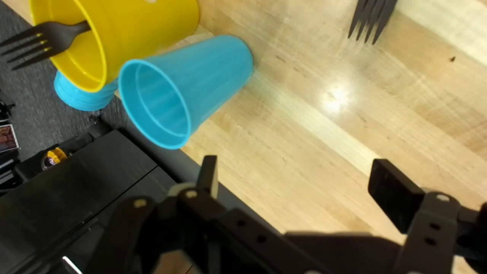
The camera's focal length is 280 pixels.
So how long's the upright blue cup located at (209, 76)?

about 5 inches

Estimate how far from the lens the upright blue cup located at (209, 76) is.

about 9 inches

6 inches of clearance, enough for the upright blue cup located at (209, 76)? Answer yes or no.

yes

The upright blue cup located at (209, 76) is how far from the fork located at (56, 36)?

about 5 inches

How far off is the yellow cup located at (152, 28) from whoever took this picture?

about 9 inches

